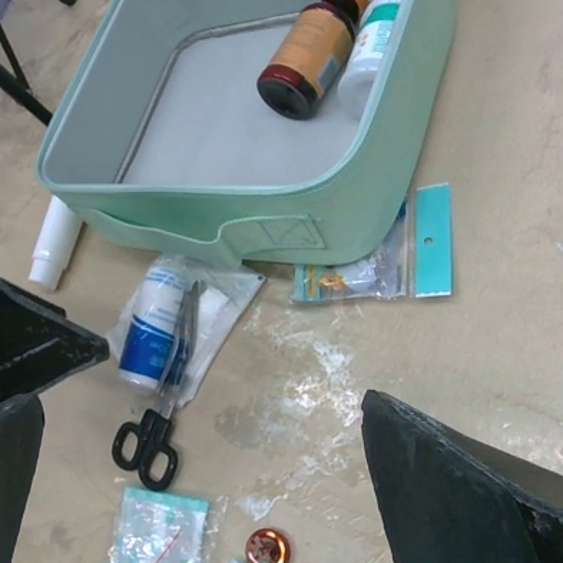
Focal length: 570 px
Q: Tell me if the tool tip is pointed at the white bottle @ <366, 60> with no more than 4 cm of miss. (Y/N)
A: N
Q: For alignment with the scissors, is a left correction of the hand required? (Y/N)
A: Y
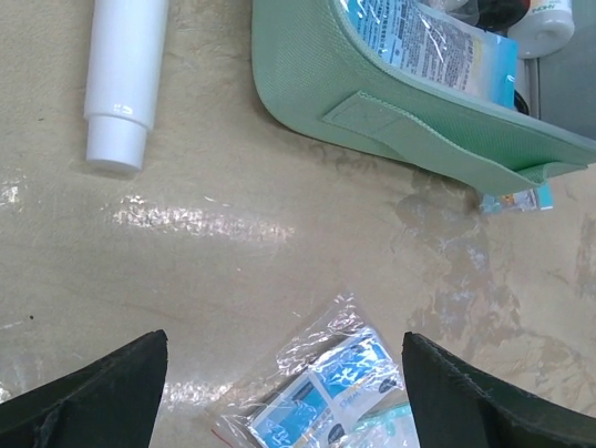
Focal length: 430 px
Q: Tell me if the tool tip is pointed at the white tube @ <129, 27> with no more than 4 cm of miss. (Y/N)
A: N
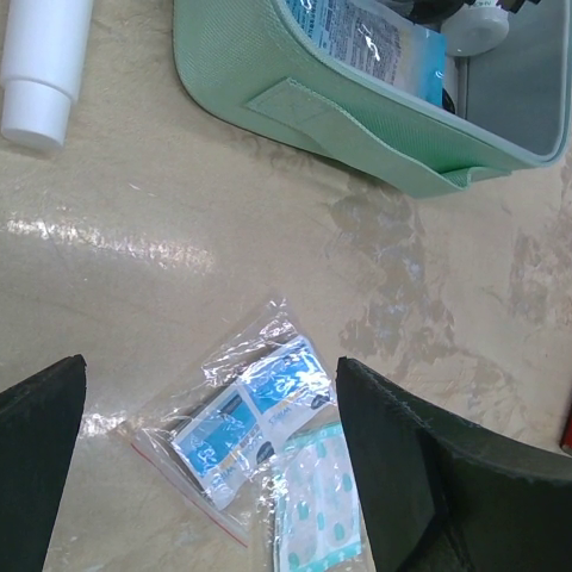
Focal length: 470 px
Q: Tell me if the tool tip is pointed at the white tube @ <45, 35> with no more than 4 cm of miss. (Y/N)
A: N
